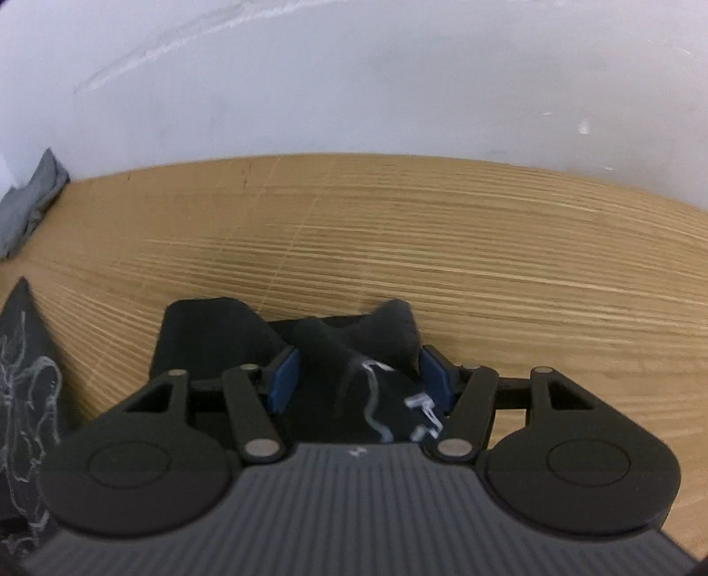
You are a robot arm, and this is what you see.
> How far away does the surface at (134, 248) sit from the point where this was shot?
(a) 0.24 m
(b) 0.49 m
(a)
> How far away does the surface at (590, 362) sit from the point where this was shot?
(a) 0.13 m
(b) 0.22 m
(a)
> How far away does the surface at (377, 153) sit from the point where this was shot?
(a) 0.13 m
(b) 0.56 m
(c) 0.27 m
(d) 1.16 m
(c)
